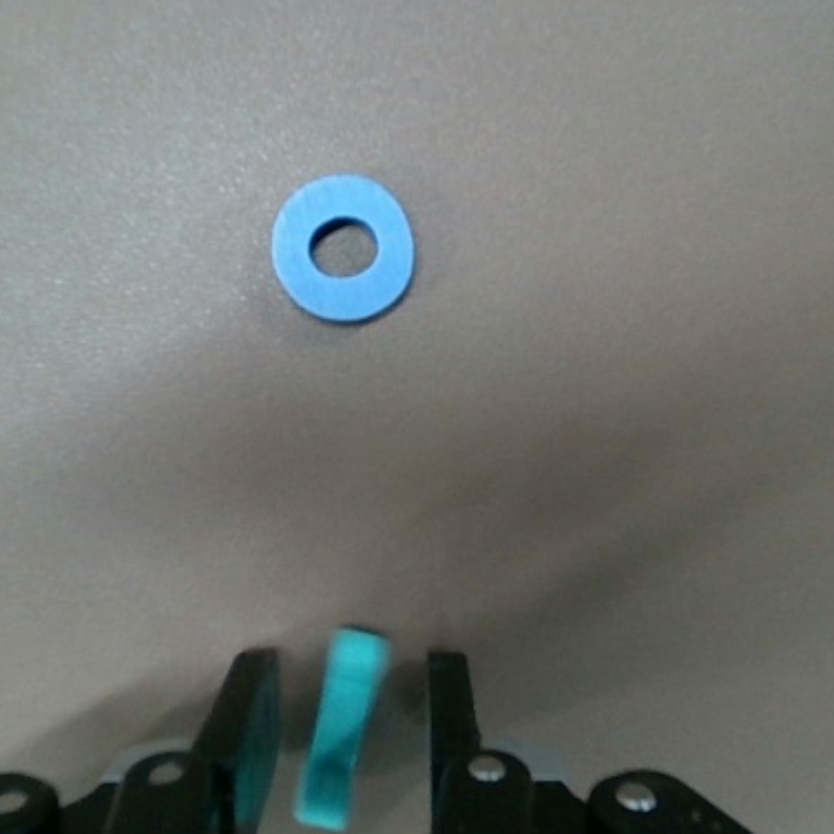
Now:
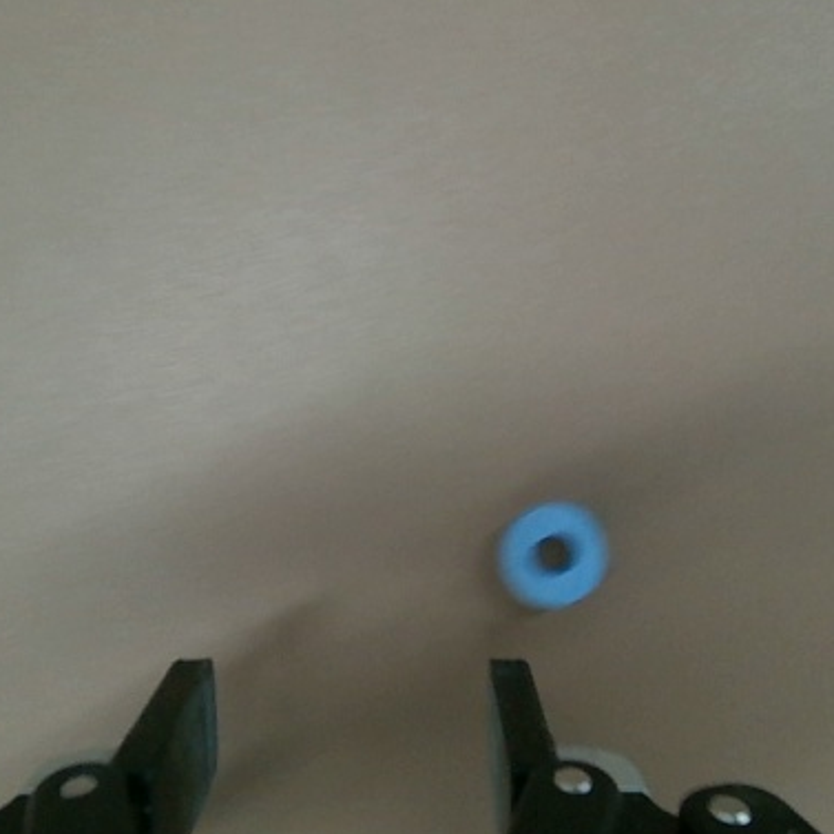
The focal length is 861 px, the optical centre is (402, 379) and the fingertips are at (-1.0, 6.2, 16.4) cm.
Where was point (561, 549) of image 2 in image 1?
[349, 238]
